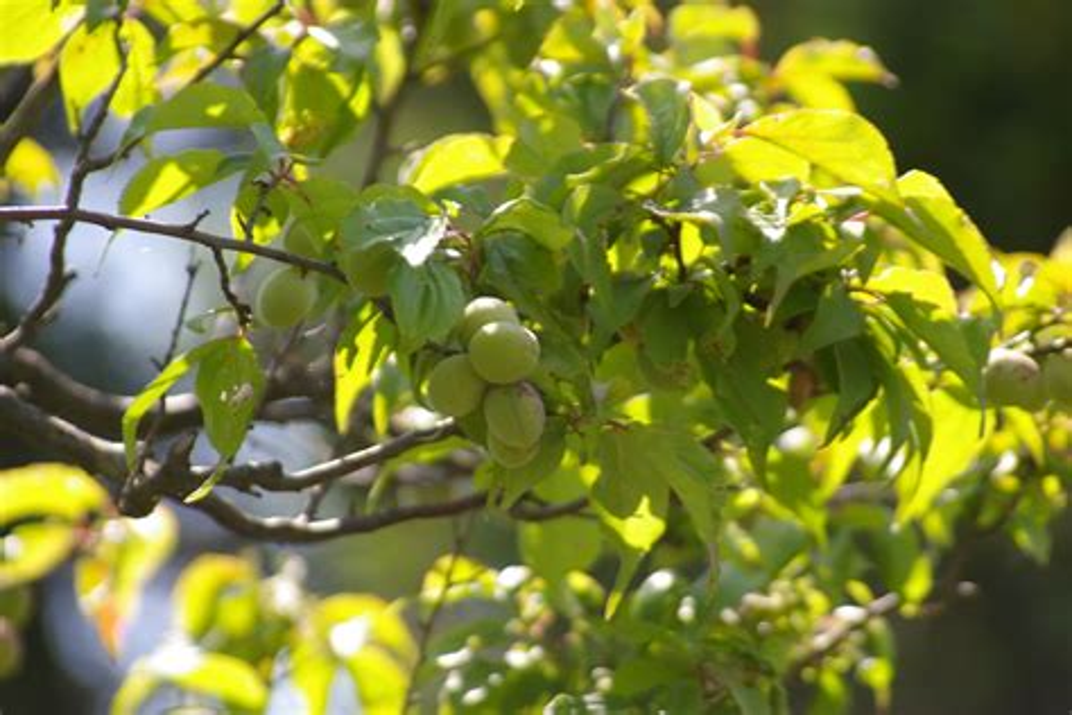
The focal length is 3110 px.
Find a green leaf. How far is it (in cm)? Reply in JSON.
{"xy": [833, 145], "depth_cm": 130.2}
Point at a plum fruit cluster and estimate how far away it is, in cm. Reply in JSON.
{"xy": [494, 381], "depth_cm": 121.3}
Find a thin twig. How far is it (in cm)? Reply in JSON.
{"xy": [231, 293], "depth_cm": 128.1}
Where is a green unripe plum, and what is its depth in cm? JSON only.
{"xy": [503, 351], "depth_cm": 120.5}
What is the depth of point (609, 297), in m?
1.270
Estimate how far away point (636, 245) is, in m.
1.337
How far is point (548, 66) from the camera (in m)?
1.685
